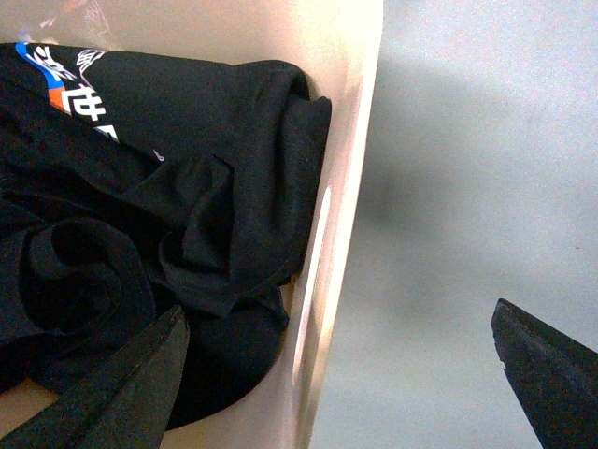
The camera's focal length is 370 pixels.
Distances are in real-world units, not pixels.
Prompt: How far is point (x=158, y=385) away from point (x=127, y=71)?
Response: 18.7 centimeters

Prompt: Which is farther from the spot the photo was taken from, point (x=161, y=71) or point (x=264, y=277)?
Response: Point (x=161, y=71)

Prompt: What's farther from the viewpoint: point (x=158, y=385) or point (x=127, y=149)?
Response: Point (x=127, y=149)

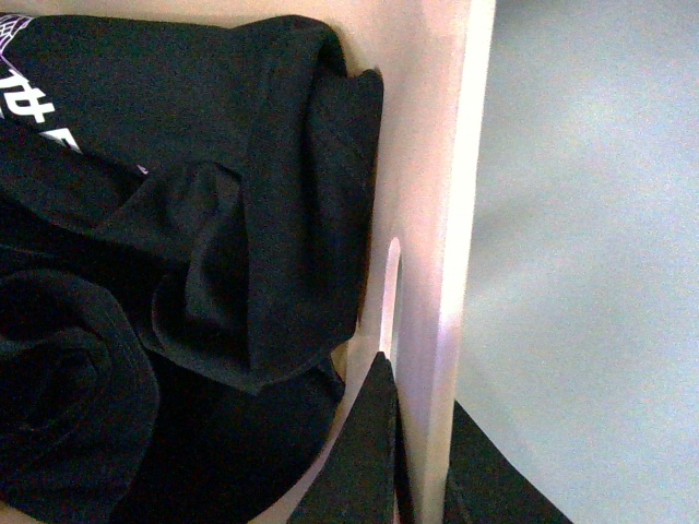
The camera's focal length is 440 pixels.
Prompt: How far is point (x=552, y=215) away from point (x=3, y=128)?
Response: 28.7 centimeters

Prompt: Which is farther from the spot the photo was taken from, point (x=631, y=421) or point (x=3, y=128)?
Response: Point (x=631, y=421)

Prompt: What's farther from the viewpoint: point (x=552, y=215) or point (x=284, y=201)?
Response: Point (x=552, y=215)

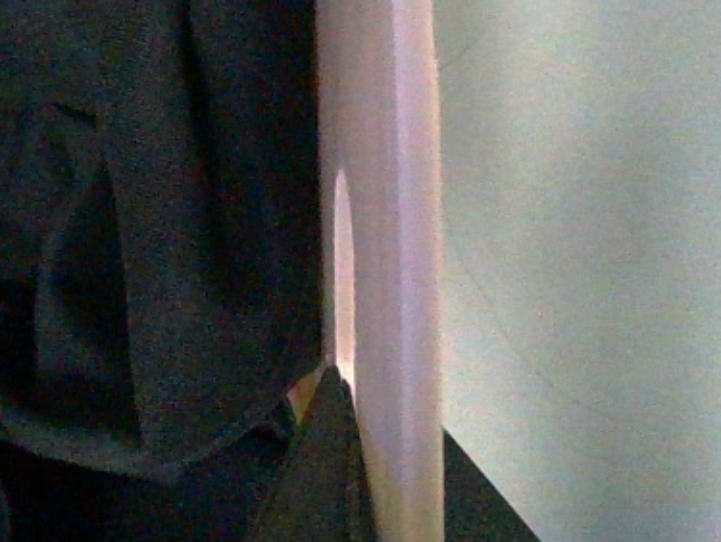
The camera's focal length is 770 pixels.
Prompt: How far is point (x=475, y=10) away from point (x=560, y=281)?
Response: 9.4 centimeters

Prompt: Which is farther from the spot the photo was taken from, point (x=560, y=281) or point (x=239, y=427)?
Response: Point (x=560, y=281)

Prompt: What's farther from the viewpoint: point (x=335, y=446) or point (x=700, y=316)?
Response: Point (x=700, y=316)

